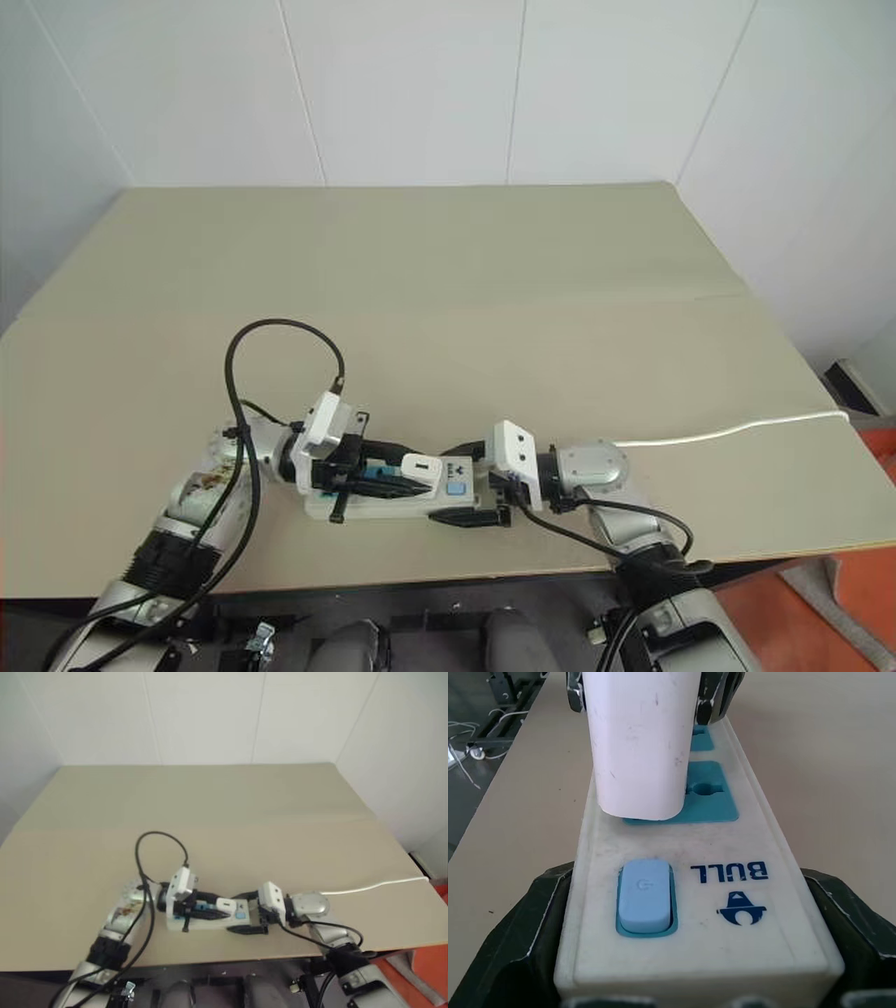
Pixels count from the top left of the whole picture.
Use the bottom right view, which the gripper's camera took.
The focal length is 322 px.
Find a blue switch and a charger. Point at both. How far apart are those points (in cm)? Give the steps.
Blue switch: at (644, 894), depth ≈ 6.7 cm
Charger: at (642, 726), depth ≈ 6.6 cm
Offset across the image ≈ 3.5 cm
Depth offset = 6.7 − 6.6 = 0.1 cm
Total distance = √(offset across the image² + depth offset²) = √(3.5² + 0.1²) = 3.5 cm
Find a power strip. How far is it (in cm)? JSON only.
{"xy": [723, 921], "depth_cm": 6.8}
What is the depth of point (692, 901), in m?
0.072
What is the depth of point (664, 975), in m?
0.061
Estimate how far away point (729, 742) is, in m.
0.121
